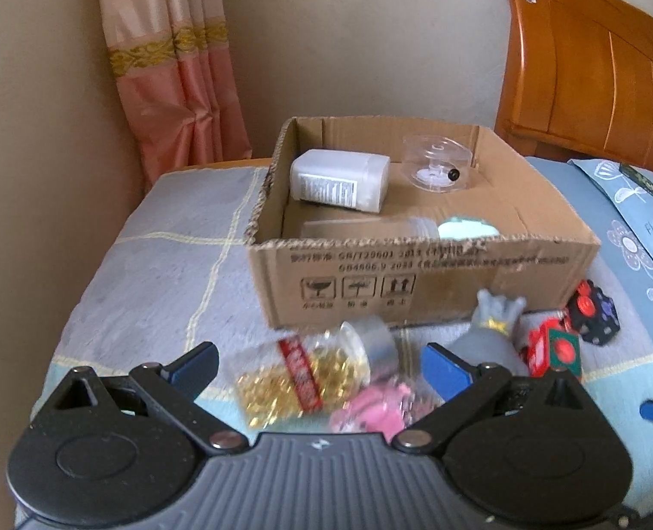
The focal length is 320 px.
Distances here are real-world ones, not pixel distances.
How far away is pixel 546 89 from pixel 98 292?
95.4cm

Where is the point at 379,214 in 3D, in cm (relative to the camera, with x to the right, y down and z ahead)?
(4.9, -4.6, 28.9)

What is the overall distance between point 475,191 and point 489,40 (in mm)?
692

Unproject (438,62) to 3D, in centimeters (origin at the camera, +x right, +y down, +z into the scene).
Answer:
(31.2, -56.3, 71.9)

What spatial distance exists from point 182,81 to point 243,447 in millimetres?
621

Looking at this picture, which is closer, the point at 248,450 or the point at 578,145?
the point at 248,450

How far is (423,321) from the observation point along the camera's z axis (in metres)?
0.221

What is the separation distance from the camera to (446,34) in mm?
659

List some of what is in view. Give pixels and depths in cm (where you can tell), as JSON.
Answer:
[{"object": "pink charm", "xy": [373, 413], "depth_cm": 15.4}, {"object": "pink curtain", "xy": [174, 80], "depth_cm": 46.5}, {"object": "mint ball", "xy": [466, 229], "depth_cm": 24.5}, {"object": "clear case", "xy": [436, 164]}, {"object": "clear jar", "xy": [367, 228]}, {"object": "white bottle", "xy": [339, 181], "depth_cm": 27.2}]

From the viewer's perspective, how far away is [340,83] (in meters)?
0.782

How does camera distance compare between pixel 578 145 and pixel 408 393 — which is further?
pixel 578 145

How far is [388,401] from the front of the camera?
0.158 meters

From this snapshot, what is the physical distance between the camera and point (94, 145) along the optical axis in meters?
0.449

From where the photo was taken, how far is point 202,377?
116 millimetres

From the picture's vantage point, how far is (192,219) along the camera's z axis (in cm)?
31.8

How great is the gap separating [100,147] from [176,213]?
33.9 centimetres

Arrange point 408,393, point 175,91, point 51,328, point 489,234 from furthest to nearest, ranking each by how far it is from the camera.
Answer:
1. point 175,91
2. point 51,328
3. point 489,234
4. point 408,393

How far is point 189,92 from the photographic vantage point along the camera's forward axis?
19.72 inches
